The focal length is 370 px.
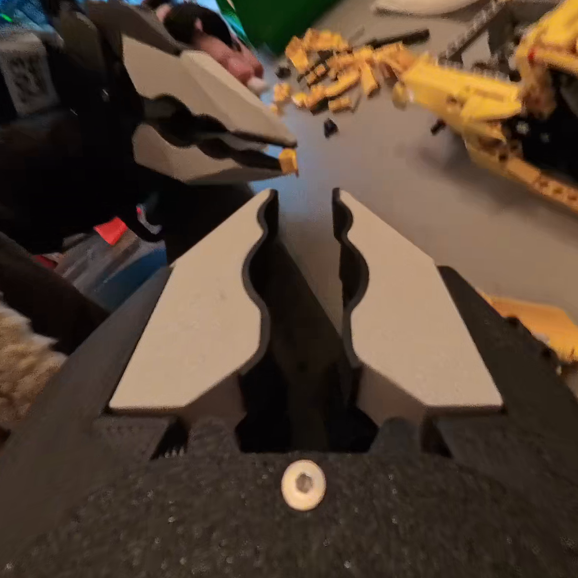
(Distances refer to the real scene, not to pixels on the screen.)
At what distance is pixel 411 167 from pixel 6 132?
0.332 meters

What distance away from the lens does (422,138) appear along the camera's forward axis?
25.3 centimetres

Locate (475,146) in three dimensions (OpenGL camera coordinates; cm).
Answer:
(11.0, 8.4, -19.8)

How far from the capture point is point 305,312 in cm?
23.0

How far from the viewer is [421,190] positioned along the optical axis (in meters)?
0.234

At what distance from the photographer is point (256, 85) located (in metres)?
0.186

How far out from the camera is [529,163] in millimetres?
192

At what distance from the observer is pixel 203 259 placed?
0.323 feet

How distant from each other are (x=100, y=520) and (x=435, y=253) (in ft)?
0.651

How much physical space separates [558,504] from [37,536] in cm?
7.0

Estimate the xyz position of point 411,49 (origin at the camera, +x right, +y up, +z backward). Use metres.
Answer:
(0.116, 0.227, -0.308)

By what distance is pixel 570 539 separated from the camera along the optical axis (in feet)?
0.169

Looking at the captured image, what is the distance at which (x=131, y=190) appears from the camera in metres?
0.369

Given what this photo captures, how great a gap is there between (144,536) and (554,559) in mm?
49

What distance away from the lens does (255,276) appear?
102 mm

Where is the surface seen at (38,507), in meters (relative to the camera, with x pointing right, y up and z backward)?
(-0.034, -0.029, -0.058)
